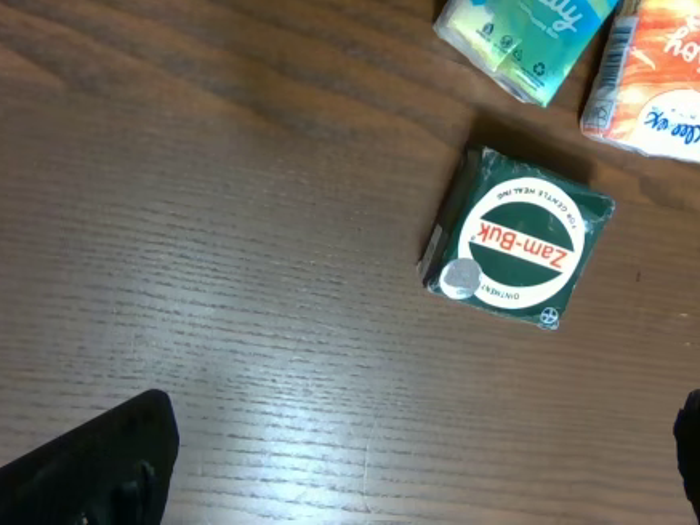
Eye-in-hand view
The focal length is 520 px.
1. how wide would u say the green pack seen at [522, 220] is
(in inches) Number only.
2.5
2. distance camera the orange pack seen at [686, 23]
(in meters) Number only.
0.200
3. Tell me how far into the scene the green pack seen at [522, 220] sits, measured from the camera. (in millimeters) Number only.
206
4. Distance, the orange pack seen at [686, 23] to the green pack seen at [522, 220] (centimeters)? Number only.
9.9
